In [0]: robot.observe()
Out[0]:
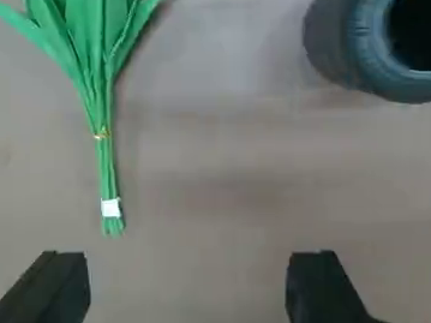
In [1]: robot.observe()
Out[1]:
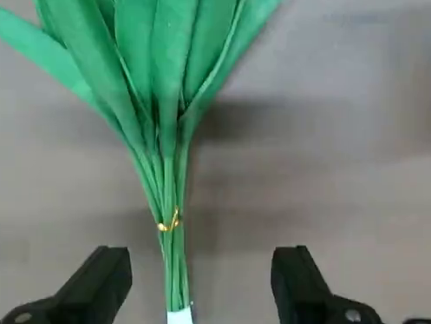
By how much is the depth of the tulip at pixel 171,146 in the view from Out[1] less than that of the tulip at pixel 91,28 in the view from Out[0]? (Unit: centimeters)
20.7 cm
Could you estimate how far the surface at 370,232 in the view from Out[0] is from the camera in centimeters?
about 50.2 cm
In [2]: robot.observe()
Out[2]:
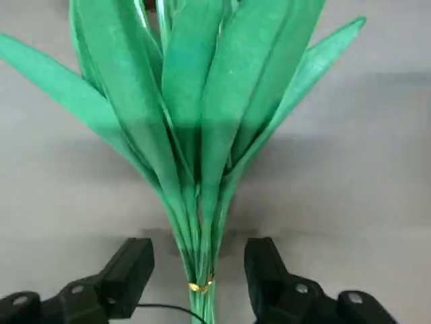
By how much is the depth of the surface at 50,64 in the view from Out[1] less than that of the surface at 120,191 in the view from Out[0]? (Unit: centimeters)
33.0 cm
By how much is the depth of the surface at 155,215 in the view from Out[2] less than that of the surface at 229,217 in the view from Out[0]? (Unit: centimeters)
32.9 cm
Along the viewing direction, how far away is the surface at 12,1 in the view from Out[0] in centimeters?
about 45.7 cm
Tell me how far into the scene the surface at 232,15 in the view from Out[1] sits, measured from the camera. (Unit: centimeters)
about 15.2 cm
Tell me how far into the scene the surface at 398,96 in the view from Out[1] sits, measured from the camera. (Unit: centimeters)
about 22.0 cm
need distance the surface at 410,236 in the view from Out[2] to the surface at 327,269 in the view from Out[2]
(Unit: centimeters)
about 6.0 cm
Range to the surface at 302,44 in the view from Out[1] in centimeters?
about 21.2 cm
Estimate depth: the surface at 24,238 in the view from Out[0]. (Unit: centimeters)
about 52.1 cm
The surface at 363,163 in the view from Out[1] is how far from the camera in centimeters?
about 23.2 cm
